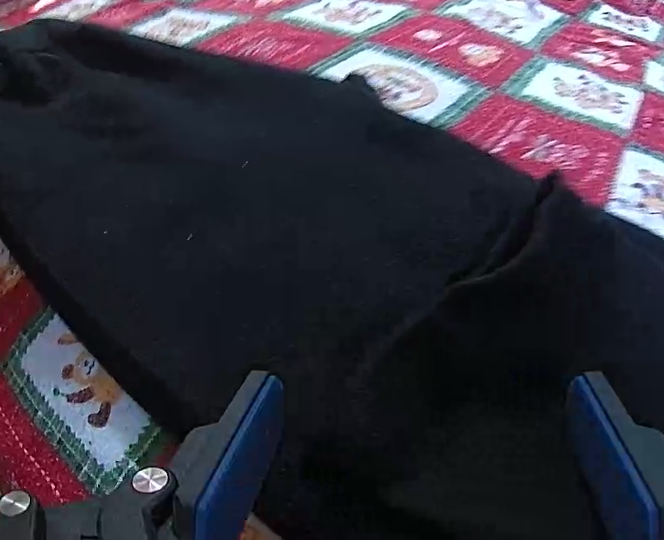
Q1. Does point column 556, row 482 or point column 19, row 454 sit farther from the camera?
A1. point column 19, row 454

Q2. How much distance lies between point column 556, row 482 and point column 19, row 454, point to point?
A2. 7 in

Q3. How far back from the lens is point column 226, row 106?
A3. 9 in

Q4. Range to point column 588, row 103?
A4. 11 in

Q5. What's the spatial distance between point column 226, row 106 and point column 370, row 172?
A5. 3 in

